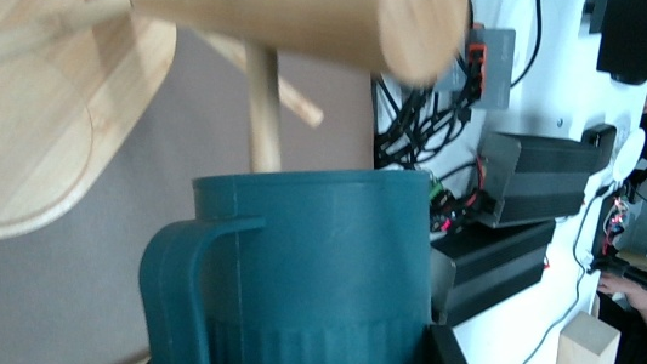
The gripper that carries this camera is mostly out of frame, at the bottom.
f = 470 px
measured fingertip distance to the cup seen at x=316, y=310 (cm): 5.5
